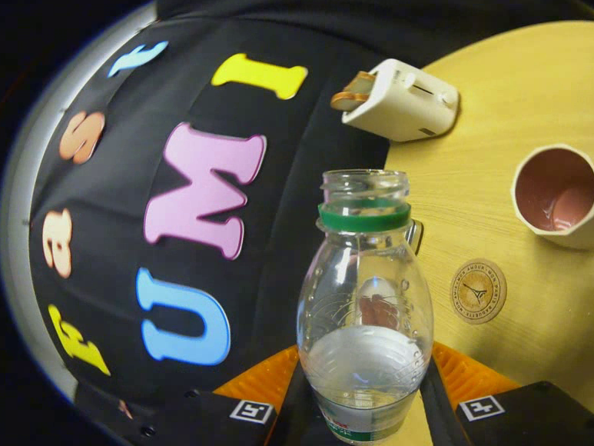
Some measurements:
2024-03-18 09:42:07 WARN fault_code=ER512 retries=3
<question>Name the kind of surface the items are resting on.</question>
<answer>A light wooden tabletop</answer>
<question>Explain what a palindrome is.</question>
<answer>A palindrome is a word or phrase that reads the same forwards and backwards.</answer>
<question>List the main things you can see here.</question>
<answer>Bottle, toaster, cup, coaster, foam letters, gripper</answer>
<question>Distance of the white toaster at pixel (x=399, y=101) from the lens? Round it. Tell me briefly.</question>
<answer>Roughly 13 inches from the viewpoint.</answer>
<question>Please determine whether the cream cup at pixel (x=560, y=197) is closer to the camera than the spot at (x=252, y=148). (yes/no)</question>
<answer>yes</answer>
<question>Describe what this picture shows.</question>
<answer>A gripper with orange fingers holds a clear plastic bottle near a wooden table with a toaster, a cup and a coaster, in front of a black cloth with colorful letters.</answer>
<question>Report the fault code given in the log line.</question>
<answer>ER512</answer>
